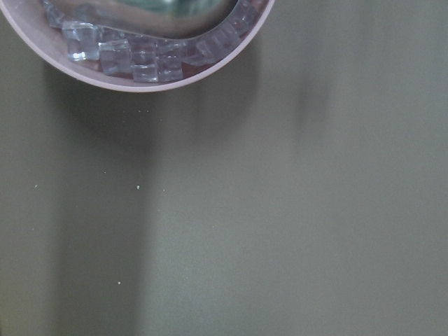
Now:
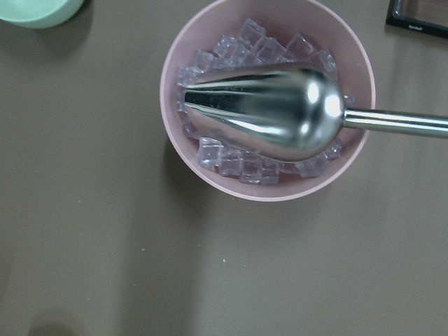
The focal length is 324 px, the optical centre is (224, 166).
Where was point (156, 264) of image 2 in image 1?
[56, 201]
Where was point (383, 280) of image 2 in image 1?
[327, 186]
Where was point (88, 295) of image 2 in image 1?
out of view
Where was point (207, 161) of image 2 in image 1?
[79, 54]
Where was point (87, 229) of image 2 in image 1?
out of view
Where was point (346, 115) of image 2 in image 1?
out of view
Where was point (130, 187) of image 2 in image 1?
[6, 110]
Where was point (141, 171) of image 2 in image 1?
[17, 88]
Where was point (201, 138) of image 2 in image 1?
[65, 24]
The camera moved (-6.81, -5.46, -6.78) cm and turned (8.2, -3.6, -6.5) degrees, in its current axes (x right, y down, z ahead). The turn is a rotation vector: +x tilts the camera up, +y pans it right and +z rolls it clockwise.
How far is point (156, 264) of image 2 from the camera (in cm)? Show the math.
Match in image 1: (56, 201)
Lens distortion: small
Without the rotation = (56, 201) rotated by (-8.2, 3.6, 6.5) degrees = (72, 229)
Shift in x = 72 - 156 = -84 px
Pixels from centre = 72 - 224 = -152 px
Depth = (focal length * move right - pixels from centre * move ahead) / shift = (324 * (-6.81) - (-152) * (-6.78)) / (-84) = (-2206.44 - 1030.56) / (-84) = -3237 / (-84) = 38.5 cm
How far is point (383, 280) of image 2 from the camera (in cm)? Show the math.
Match in image 1: (327, 186)
Lens distortion: small
Without the rotation = (327, 186) rotated by (-8.2, 3.6, 6.5) degrees = (347, 248)
Shift in x = 347 - 383 = -36 px
Pixels from centre = 347 - 224 = 123 px
Depth = (focal length * move right - pixels from centre * move ahead) / shift = (324 * (-6.81) - 123 * (-6.78)) / (-36) = (-2206.44 - (-833.94)) / (-36) = -1372.5 / (-36) = 38.1 cm
